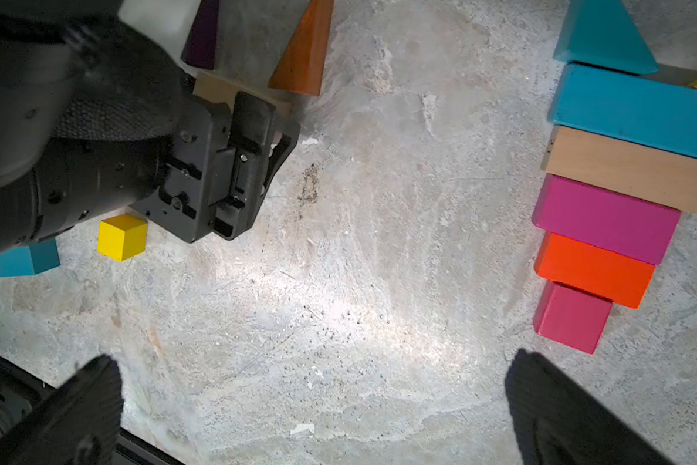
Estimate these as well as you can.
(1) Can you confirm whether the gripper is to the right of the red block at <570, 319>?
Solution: No.
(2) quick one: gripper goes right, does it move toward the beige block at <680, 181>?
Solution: Yes.
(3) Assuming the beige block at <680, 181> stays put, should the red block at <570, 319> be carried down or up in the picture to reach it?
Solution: Up.
